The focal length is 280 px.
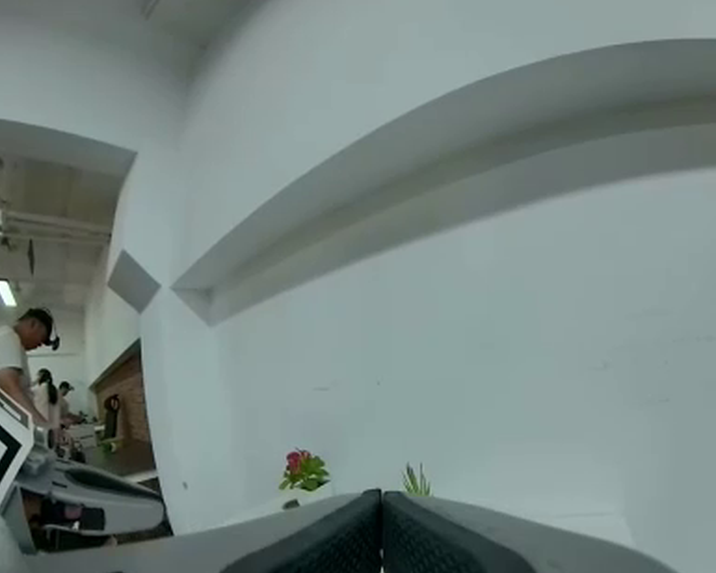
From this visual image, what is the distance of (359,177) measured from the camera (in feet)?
2.105

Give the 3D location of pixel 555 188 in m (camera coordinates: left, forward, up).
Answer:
(-0.359, 0.461, 0.199)

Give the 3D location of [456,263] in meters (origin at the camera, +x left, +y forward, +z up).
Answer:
(-0.195, 0.547, 0.050)

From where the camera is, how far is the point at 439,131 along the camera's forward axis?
0.522 meters

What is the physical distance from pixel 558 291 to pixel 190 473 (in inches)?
50.10

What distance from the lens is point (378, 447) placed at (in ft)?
1.855

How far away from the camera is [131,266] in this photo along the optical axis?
3.262 feet

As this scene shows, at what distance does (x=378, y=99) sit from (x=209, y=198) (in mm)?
637

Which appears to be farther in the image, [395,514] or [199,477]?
[199,477]

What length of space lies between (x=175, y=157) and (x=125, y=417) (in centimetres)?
269.9

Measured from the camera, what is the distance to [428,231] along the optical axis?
0.596 m

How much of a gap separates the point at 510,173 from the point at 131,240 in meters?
1.249

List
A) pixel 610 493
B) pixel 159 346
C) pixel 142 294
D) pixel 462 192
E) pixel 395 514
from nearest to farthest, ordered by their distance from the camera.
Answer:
1. pixel 395 514
2. pixel 610 493
3. pixel 462 192
4. pixel 159 346
5. pixel 142 294

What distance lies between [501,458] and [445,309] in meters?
0.309

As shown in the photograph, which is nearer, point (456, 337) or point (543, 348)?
point (543, 348)

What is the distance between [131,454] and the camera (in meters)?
1.376

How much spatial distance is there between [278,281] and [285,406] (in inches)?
14.84

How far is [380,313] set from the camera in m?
0.627

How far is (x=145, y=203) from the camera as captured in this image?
1047 mm

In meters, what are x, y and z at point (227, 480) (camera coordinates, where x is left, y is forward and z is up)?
(0.544, 0.902, -0.748)

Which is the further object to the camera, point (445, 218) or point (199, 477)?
point (199, 477)

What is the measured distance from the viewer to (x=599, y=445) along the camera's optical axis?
324 mm

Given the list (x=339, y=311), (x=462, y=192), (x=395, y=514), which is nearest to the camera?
(x=395, y=514)
